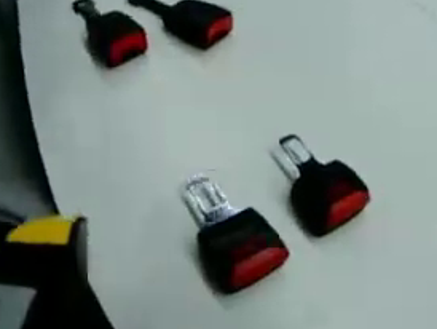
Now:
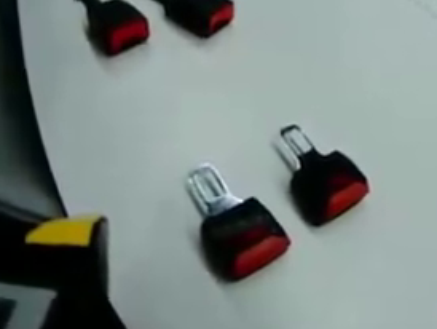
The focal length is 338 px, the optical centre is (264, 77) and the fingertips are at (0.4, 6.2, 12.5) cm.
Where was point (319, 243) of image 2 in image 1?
[320, 253]
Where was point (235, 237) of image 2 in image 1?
[232, 248]
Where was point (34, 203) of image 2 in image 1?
[30, 210]
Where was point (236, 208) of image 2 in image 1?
[234, 218]
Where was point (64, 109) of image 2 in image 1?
[62, 120]
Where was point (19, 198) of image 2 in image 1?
[16, 205]
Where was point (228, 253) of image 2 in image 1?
[226, 264]
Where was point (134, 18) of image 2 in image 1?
[133, 30]
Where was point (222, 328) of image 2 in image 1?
out of view
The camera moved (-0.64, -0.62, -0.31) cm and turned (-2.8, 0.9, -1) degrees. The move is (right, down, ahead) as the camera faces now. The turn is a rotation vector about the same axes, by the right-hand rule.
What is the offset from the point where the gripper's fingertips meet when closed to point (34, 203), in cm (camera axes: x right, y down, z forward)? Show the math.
Same point in image 1: (30, 210)
Lens distortion: too large to triangulate
Depth ≈ 18.9 cm
Right of the camera ≈ -16.6 cm
Down from the camera ≈ 9.1 cm
From the fingertips = (right, down, depth) - fingertips = (-16.6, 9.1, 18.9) - (0.4, 6.2, 12.5) = (-17.0, 2.9, 6.4) cm
Between the fingers? no
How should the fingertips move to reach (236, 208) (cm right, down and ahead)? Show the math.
Same point in image 1: (234, 218)
Lens distortion: too large to triangulate
Depth ≈ 21.9 cm
Right of the camera ≈ -1.9 cm
Down from the camera ≈ 9.0 cm
From the fingertips = (right, down, depth) - fingertips = (-1.9, 9.0, 21.9) - (0.4, 6.2, 12.5) = (-2.3, 2.8, 9.4) cm
Between the fingers? no
